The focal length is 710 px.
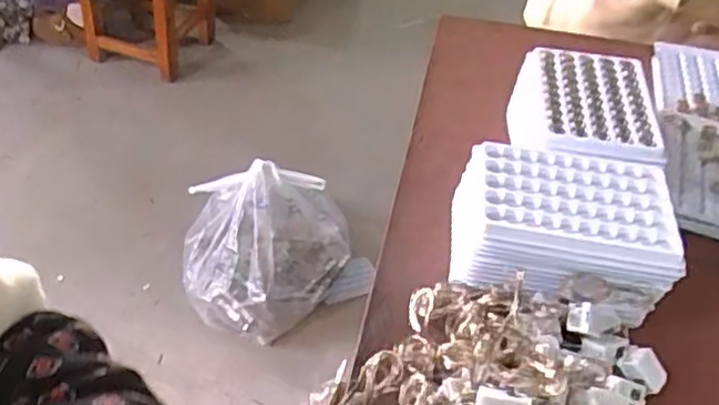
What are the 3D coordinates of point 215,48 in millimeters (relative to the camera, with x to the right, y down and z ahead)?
(-425, -452, 2080)

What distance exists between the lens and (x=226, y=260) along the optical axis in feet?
4.287

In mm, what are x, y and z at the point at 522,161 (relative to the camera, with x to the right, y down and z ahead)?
(110, -27, 510)

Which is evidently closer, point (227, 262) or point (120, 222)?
point (227, 262)

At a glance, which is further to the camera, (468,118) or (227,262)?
(227,262)

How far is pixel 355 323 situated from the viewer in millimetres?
1386

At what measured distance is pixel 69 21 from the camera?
1.886m

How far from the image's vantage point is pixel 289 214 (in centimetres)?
134.1

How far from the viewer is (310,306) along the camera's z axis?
4.378ft

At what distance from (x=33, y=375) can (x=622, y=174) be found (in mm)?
413

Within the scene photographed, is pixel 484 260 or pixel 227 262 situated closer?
pixel 484 260

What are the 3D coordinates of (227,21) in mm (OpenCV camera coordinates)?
(-416, -564, 2228)

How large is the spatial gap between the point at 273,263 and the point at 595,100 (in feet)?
2.677

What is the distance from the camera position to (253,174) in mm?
1339

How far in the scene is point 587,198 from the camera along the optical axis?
1.651ft

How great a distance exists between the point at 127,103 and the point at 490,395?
1.621 m

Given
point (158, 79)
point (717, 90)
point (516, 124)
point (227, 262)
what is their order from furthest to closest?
1. point (158, 79)
2. point (227, 262)
3. point (717, 90)
4. point (516, 124)

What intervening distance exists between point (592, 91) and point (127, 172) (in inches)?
49.04

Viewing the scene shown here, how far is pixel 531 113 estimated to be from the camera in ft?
2.103

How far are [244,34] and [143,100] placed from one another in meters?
0.439

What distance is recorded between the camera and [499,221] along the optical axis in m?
0.467

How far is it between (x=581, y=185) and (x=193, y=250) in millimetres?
996

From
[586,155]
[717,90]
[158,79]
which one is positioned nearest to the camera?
[586,155]
